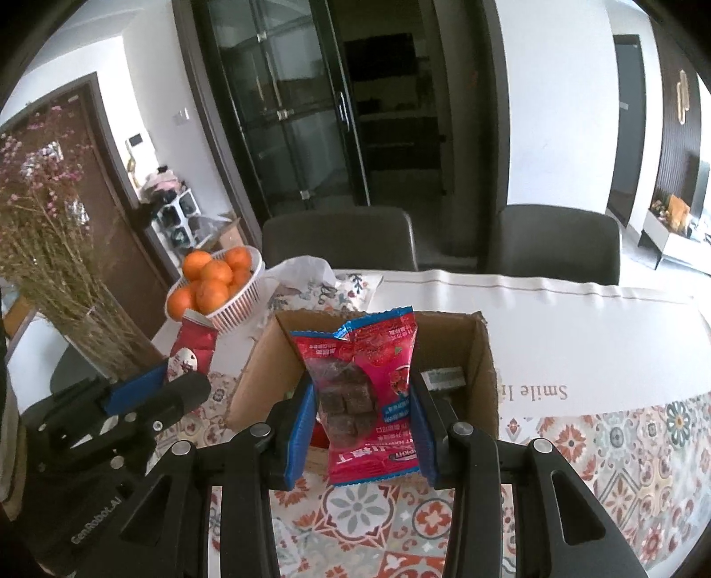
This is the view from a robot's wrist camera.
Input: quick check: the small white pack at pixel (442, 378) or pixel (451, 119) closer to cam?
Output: small white pack at pixel (442, 378)
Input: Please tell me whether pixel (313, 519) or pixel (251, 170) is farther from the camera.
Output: pixel (251, 170)
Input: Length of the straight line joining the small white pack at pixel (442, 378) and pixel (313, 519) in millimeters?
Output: 238
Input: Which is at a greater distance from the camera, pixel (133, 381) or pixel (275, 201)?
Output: pixel (275, 201)
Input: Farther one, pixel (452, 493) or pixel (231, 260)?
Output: pixel (231, 260)
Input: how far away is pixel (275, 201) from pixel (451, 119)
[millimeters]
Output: 1161
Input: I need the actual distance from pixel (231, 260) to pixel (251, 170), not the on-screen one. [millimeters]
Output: 1198
